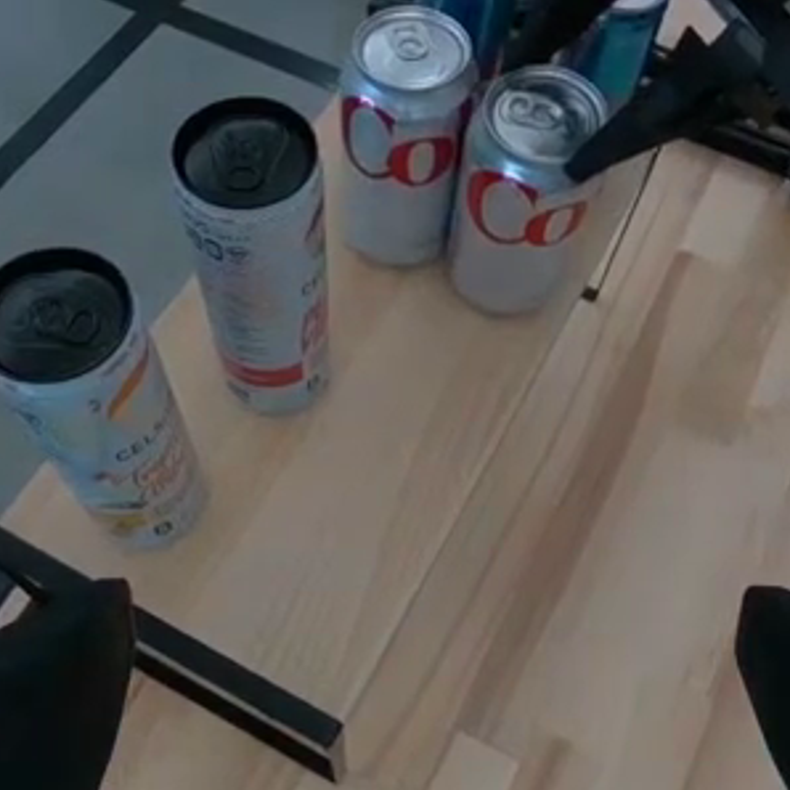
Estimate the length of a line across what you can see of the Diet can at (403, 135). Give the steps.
Actual size ≈ 5.7 cm
Endpoints: (343, 125), (460, 146)
Apparent size = √((460 - 343)² + (146 - 125)²) = 119 px
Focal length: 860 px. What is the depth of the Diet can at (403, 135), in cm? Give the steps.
Distance = focal length × actual size / apparent size = 860 × 5.7 / 119 = 41.2 cm
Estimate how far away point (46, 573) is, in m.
0.38
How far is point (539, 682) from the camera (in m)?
0.54
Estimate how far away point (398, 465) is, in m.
0.44
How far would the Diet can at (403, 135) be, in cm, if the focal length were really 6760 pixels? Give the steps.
Distance = focal length × actual size / apparent size = 6760 × 5.7 / 119 = 323.8 cm
